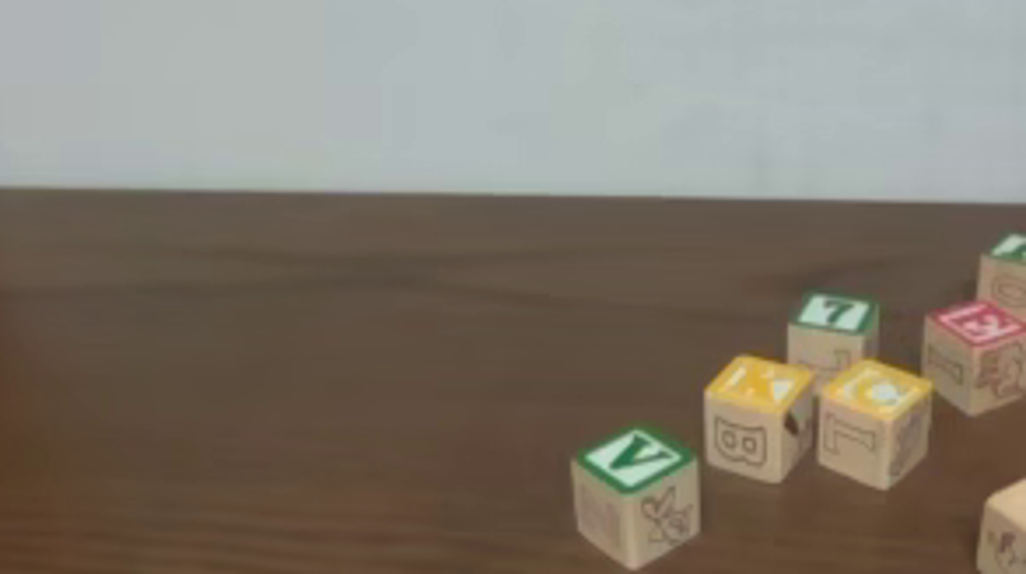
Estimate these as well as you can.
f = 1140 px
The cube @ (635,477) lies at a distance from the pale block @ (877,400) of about 3.6 inches.
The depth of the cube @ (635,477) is 14.0 inches.
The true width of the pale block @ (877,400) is 1.5 inches.
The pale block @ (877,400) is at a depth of 15.3 inches.
